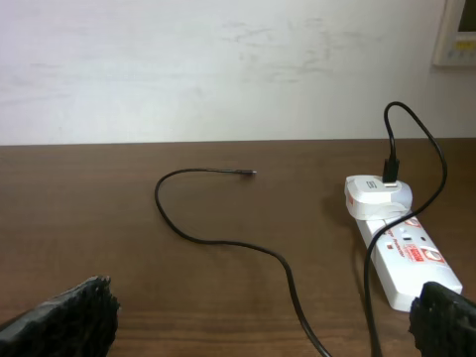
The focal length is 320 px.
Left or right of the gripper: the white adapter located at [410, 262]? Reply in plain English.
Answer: Compared with the jaws, the white adapter located at [410, 262] is off to the right.
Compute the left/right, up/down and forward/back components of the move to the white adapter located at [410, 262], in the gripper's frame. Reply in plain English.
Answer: The fingertips will meet the white adapter located at [410, 262] after a gripper-frame move of 13.5 centimetres to the right, 12.9 centimetres down and 17.4 centimetres forward.
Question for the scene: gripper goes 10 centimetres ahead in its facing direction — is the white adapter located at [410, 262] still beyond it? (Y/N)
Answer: Y
